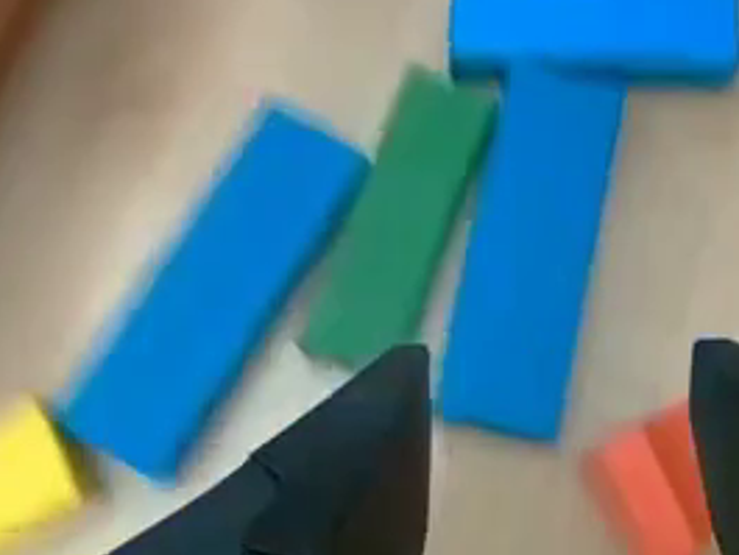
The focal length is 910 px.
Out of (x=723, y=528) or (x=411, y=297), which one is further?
(x=411, y=297)

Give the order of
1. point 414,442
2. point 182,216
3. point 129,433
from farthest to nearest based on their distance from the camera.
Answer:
point 182,216 > point 129,433 > point 414,442

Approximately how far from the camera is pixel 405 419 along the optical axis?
0.289 feet

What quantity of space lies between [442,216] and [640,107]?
0.214ft

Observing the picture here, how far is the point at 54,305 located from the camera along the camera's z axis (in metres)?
0.233

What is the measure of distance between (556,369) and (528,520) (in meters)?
0.037

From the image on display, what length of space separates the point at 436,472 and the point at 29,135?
0.136 meters

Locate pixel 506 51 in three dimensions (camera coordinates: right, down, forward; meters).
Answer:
(0.035, -0.058, 0.228)

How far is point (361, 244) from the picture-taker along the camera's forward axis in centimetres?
21.8

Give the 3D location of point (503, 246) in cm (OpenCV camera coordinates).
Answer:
(3.2, -0.7, 21.6)

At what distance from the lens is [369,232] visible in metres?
0.219

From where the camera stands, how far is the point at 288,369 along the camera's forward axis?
0.226 m

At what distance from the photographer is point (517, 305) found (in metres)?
0.212

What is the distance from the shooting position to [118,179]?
24.0cm

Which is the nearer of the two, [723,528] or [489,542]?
[723,528]

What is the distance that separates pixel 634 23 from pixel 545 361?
93 mm

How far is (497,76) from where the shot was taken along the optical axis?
0.234 m

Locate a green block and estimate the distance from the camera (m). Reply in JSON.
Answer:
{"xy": [400, 210], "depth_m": 0.220}
